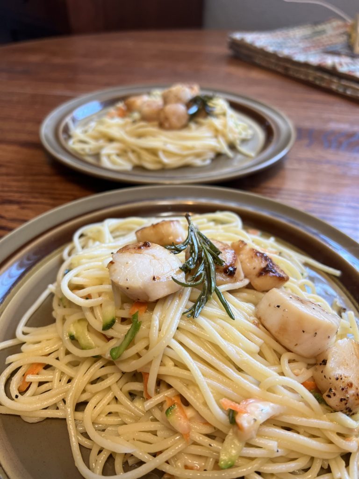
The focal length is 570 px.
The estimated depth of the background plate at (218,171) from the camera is 50 centimeters.
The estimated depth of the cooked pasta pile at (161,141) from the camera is 55 centimeters.
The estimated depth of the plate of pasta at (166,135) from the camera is 56 centimeters.
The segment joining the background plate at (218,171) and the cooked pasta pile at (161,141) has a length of 8 centimeters.
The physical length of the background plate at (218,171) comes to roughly 24 centimeters.
